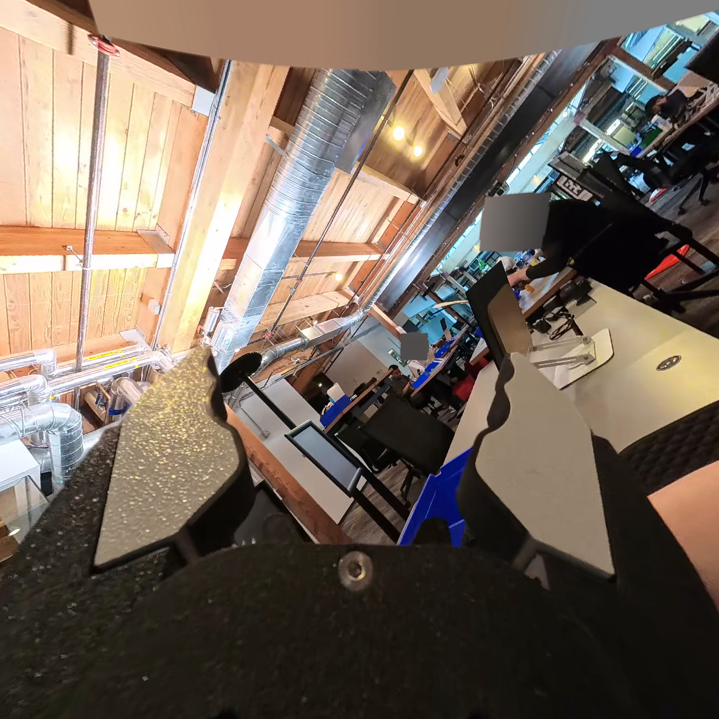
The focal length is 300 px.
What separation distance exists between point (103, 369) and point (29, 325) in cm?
65.1

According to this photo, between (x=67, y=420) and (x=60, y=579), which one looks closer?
(x=60, y=579)

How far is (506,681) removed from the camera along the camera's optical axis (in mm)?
39

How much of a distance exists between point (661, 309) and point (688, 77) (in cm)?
281.4

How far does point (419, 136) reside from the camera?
459.7 centimetres

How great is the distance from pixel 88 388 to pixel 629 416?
447.8cm

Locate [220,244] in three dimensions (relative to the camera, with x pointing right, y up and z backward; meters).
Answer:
(-1.189, 0.980, -2.574)

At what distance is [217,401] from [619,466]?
11.0 centimetres

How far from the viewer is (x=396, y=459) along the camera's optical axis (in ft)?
11.019

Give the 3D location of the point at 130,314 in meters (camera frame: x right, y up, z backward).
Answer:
(-2.379, 0.472, -3.135)

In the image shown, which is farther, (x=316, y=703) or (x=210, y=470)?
(x=210, y=470)

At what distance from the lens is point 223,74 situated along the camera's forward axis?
6.161 ft

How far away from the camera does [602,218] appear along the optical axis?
69.15 inches

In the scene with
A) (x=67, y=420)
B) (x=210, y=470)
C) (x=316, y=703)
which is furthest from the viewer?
(x=67, y=420)

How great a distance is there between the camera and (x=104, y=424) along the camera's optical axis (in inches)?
134.63

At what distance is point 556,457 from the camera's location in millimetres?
75

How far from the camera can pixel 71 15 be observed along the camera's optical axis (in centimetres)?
140.8

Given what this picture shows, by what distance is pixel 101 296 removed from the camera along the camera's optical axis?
8.990ft

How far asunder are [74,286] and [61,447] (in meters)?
1.310

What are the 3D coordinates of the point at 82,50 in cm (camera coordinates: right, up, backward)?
(-131.7, 147.1, -143.4)

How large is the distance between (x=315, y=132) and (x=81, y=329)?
7.490 ft

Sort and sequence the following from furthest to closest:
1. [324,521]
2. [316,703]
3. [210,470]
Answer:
[324,521]
[210,470]
[316,703]

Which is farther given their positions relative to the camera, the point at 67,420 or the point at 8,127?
the point at 67,420
